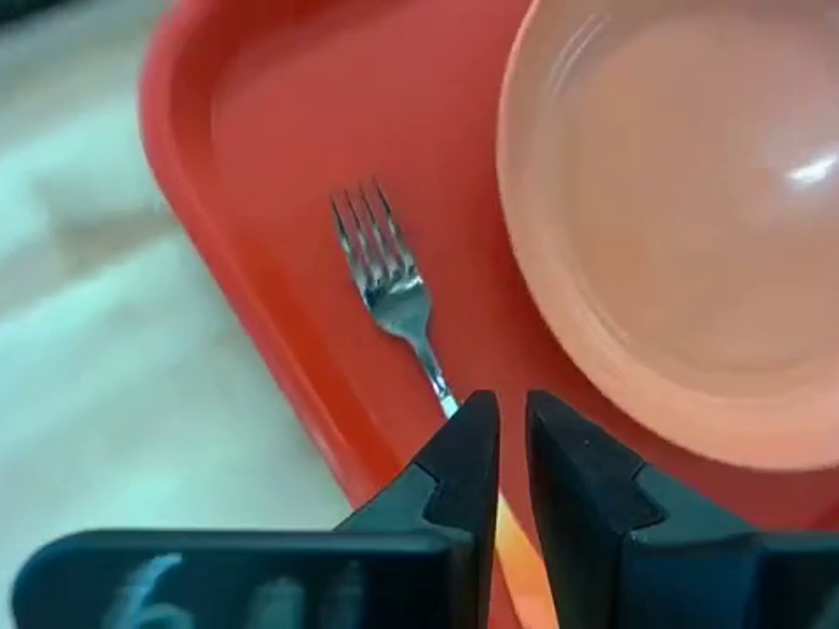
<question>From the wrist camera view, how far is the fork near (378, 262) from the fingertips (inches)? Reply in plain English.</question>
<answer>5.5 inches from the fingertips.</answer>
